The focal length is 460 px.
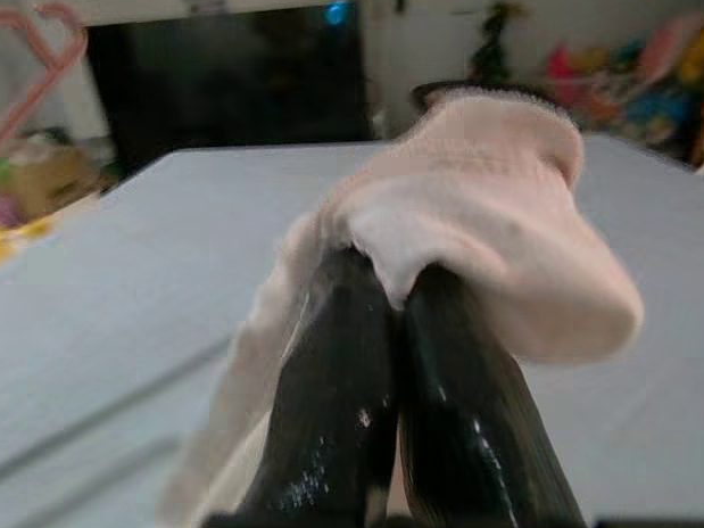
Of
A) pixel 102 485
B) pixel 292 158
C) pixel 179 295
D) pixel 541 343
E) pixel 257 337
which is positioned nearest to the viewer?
pixel 541 343

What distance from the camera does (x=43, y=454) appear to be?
24.1 centimetres

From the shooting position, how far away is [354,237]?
85mm

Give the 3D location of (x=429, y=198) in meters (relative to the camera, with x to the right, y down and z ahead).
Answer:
(0.014, -0.012, 0.084)

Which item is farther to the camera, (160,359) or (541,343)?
(160,359)

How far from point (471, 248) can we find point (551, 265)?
1.5 centimetres

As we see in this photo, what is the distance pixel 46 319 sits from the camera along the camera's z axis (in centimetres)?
36.9

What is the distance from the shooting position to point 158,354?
312mm

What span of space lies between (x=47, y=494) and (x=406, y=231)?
23.8cm

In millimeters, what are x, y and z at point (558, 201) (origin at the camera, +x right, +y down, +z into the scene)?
(41, -12, 92)

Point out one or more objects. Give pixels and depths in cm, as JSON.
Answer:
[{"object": "limp sheer garment", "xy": [491, 238], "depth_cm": 7.8}]

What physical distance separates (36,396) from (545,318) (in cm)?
30.8

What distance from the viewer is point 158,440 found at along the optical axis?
24.2cm

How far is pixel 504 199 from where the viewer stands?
0.085 metres

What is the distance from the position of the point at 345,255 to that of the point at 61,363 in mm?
303

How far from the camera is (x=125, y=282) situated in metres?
0.417

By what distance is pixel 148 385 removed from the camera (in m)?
0.284

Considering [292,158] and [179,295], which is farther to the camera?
[292,158]
